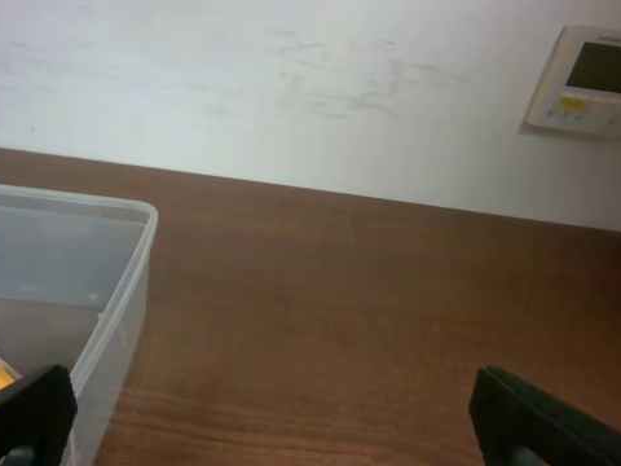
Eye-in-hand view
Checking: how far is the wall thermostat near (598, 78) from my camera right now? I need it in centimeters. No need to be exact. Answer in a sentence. The range from the camera to the wall thermostat near (598, 78) is 56 centimeters.
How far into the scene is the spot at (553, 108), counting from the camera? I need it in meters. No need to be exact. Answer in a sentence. The distance between the lens and the spot at (553, 108) is 0.58 meters.
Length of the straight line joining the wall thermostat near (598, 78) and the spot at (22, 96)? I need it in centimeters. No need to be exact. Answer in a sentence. The estimated distance from the spot at (22, 96) to the wall thermostat near (598, 78) is 76 centimeters.
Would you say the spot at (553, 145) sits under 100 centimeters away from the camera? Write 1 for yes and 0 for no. 1
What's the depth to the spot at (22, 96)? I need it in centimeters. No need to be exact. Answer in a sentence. The camera sees the spot at (22, 96) at a depth of 54 centimeters.
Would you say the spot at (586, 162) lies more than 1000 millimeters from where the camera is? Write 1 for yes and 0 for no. 0
